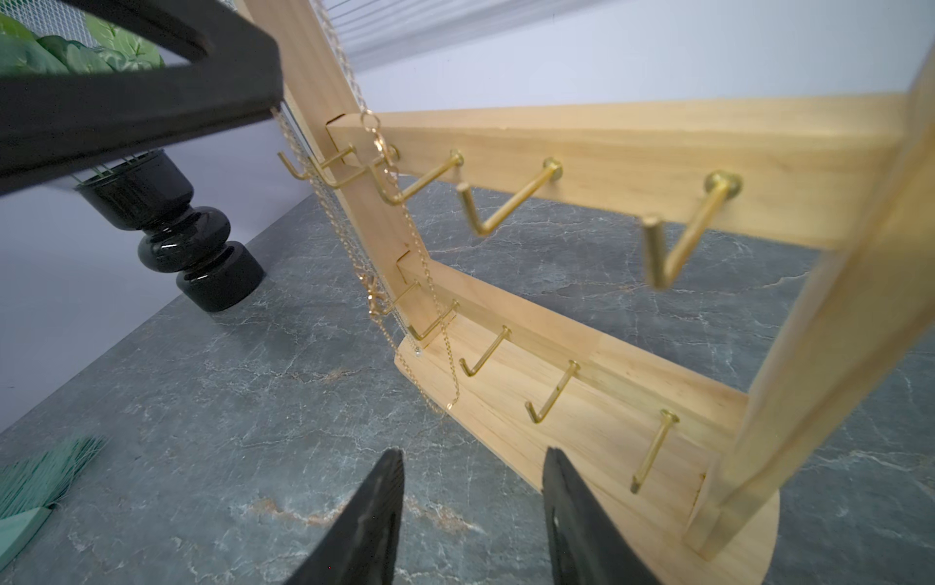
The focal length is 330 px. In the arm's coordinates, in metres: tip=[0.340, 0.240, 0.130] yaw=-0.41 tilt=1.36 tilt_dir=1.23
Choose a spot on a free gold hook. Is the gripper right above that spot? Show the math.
Free gold hook: pixel (550, 173)
Spot straight below the gripper: (541, 576)
Gap right in the picture ≈ 0.039 m
Gap up in the picture ≈ 0.045 m
Picture right, in the arm's axes = (cos(yaw), sin(yaw)) = (cos(-0.41), sin(-0.41)) = (0.917, -0.399)
Picture up, in the arm's axes = (-sin(yaw), cos(yaw)) = (0.399, 0.917)
Move = gap right × picture right + gap up × picture up = 0.039 × (0.917, -0.399) + 0.045 × (0.399, 0.917) = (0.054, 0.026) m
New position = tip + move = (0.340, 0.240) + (0.054, 0.026) = (0.394, 0.266) m
Distance to move = √(0.054² + 0.026²) = 0.060 m
Lined up (within 0.02 m)? 0.060 ≥ 0.02, so no
